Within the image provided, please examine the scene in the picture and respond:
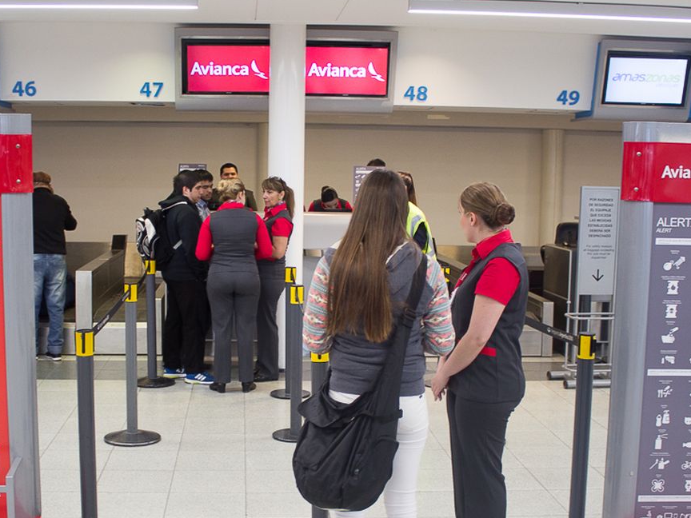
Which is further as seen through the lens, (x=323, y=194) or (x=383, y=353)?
(x=323, y=194)

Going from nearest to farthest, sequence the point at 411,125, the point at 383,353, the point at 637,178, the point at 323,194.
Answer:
the point at 383,353 < the point at 637,178 < the point at 323,194 < the point at 411,125

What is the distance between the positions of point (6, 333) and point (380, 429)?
185 cm

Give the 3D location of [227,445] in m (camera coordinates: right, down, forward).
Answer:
(-0.75, 1.19, 5.82)

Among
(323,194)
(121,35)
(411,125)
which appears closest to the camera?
(121,35)

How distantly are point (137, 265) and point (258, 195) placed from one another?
3.60 m

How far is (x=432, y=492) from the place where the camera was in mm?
5053

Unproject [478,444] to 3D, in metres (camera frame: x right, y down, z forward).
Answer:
(0.53, 0.75, 3.73)

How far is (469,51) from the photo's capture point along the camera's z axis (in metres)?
8.26

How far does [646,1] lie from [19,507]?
5506 mm

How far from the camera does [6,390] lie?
4010 mm

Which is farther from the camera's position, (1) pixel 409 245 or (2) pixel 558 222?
(2) pixel 558 222

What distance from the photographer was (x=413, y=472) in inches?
127

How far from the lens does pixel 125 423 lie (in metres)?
6.28

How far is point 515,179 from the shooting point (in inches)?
512

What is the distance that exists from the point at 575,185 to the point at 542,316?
433 cm

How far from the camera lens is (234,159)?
1237 centimetres

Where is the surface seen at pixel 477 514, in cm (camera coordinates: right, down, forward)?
(54, 105, 379)

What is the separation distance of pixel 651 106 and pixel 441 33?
204 centimetres

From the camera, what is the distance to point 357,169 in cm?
868

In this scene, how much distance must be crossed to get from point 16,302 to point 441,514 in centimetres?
236

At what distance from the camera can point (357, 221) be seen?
3.14 m

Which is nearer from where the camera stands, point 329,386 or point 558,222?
point 329,386
